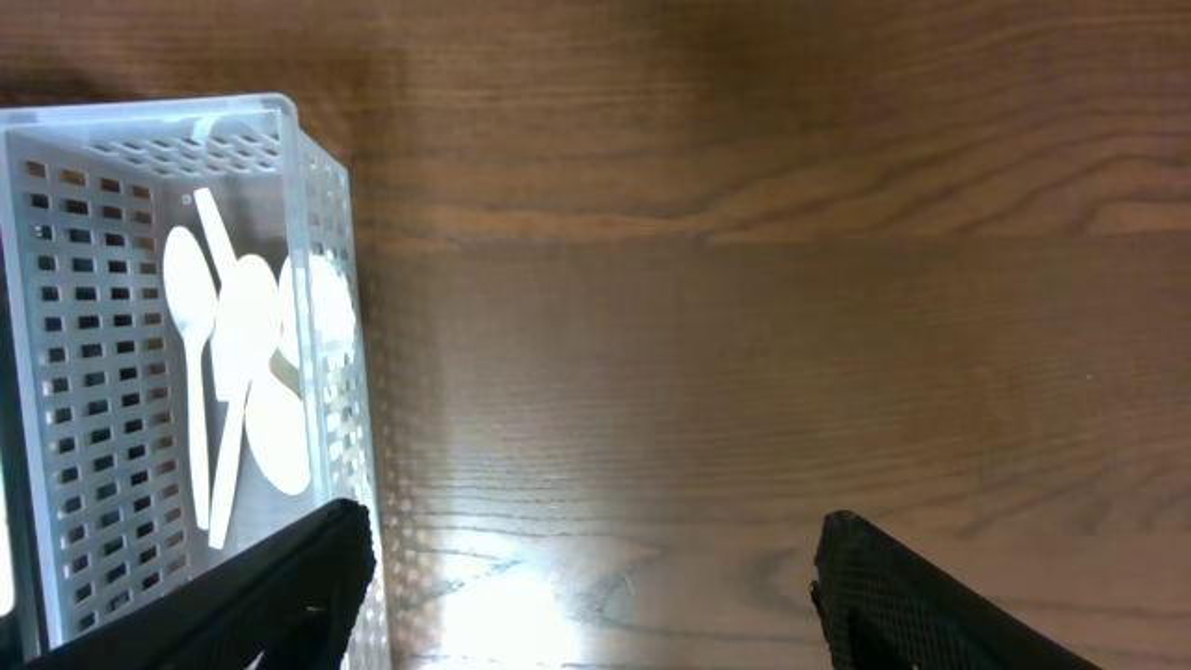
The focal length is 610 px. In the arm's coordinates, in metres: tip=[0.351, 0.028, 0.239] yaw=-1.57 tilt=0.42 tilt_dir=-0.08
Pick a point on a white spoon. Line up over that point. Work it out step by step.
White spoon: at (250, 313)
Where the gripper would land: (575, 387)
Gap right in the picture ≈ -0.175 m
Gap up in the picture ≈ 0.041 m
Picture right, in the arm's axes = (cos(yaw), sin(yaw)) = (cos(-1.57), sin(-1.57)) = (0.001, -1.000)
Picture up, in the arm's axes = (-sin(yaw), cos(yaw)) = (1.000, 0.001)
Move = gap right × picture right + gap up × picture up = -0.175 × (0.001, -1.000) + 0.041 × (1.000, 0.001) = (0.041, 0.175) m
Target = tip + move = (0.351, 0.028) + (0.041, 0.175) = (0.392, 0.203) m
Length of the move = √(0.041² + 0.175²) = 0.180 m
Already lined up (within 0.02 m)? 0.180 ≥ 0.02, so no
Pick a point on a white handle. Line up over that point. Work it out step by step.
White handle: at (196, 406)
Where the gripper would land: (575, 387)
Gap right in the picture ≈ -0.210 m
Gap up in the picture ≈ -0.011 m
Picture right, in the arm's axes = (cos(yaw), sin(yaw)) = (cos(-1.57), sin(-1.57)) = (0.001, -1.000)
Picture up, in the arm's axes = (-sin(yaw), cos(yaw)) = (1.000, 0.001)
Move = gap right × picture right + gap up × picture up = -0.210 × (0.001, -1.000) + (-0.011) × (1.000, 0.001) = (-0.011, 0.210) m
Target = tip + move = (0.351, 0.028) + (-0.011, 0.210) = (0.340, 0.238) m
Length of the move = √((-0.011)² + 0.210²) = 0.210 m
Already lined up (within 0.02 m)? 0.210 ≥ 0.02, so no
